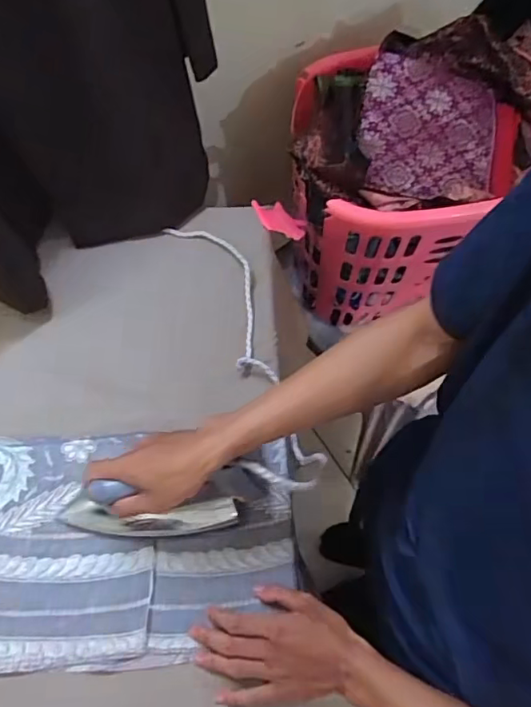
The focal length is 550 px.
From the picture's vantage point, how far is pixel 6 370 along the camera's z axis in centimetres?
70.3

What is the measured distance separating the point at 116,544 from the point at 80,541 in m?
0.041

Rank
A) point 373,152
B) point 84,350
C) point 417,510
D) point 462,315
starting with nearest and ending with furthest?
point 462,315
point 417,510
point 84,350
point 373,152

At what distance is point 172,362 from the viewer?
71.9 centimetres

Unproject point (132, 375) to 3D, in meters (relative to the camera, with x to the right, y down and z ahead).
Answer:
(-0.169, 0.027, 0.712)

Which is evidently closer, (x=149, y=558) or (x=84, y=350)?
(x=149, y=558)

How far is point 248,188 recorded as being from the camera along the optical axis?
1084 mm

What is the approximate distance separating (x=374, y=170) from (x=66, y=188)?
435 millimetres

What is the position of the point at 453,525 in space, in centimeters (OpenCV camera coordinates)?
(14.8, 13.4, 44.1)

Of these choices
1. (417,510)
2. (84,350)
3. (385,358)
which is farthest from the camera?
(84,350)

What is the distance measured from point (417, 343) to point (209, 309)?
357 mm

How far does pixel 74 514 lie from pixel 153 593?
0.123m

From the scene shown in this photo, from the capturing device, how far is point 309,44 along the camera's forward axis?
2.969 ft

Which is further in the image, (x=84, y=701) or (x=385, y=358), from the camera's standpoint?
(x=84, y=701)

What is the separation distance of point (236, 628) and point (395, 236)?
0.545 metres

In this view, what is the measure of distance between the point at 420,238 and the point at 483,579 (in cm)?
53.4

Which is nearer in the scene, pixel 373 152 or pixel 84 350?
pixel 84 350

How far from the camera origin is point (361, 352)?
46.4 cm

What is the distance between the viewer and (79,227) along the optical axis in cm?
71.8

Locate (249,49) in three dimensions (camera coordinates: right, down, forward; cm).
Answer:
(-2.4, -47.0, 82.1)

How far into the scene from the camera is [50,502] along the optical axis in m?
0.643

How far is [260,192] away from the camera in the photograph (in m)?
1.106

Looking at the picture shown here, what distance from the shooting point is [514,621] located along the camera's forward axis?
14.89 inches
